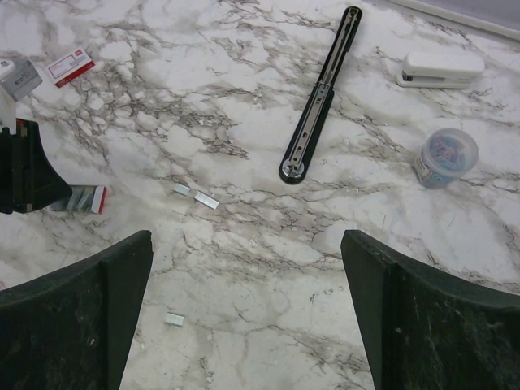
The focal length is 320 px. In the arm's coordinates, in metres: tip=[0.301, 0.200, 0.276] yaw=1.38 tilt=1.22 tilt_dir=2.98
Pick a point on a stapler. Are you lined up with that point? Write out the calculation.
Stapler: pixel (425, 69)
Spot straight below the gripper: (270, 281)
Gap right in the image ≈ 0.220 m
Gap up in the image ≈ 0.271 m
Image right, in the arm's axes = (cos(yaw), sin(yaw)) = (cos(1.38), sin(1.38)) = (0.190, 0.982)
Image up, in the arm's axes = (-sin(yaw), cos(yaw)) = (-0.982, 0.190)
Move = gap right · image right + gap up · image up = 0.220 · (0.190, 0.982) + 0.271 · (-0.982, 0.190) = (-0.224, 0.268) m
Target = tip + move = (0.301, 0.200) + (-0.224, 0.268) = (0.077, 0.468) m
Distance to move = √((-0.224)² + 0.268²) = 0.349 m
Lined up (within 0.02 m)? 0.349 ≥ 0.02, so no
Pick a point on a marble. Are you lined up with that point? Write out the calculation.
Marble: pixel (193, 93)
Spot straight below the gripper: (270, 281)
Gap right in the image ≈ -0.108 m
Gap up in the image ≈ 0.274 m
Image right, in the arm's axes = (cos(yaw), sin(yaw)) = (cos(1.38), sin(1.38)) = (0.190, 0.982)
Image up, in the arm's axes = (-sin(yaw), cos(yaw)) = (-0.982, 0.190)
Move = gap right · image right + gap up · image up = -0.108 · (0.190, 0.982) + 0.274 · (-0.982, 0.190) = (-0.290, -0.054) m
Target = tip + move = (0.301, 0.200) + (-0.290, -0.054) = (0.011, 0.146) m
Distance to move = √((-0.290)² + (-0.054)²) = 0.295 m
Lined up (within 0.02 m)? 0.295 ≥ 0.02, so no
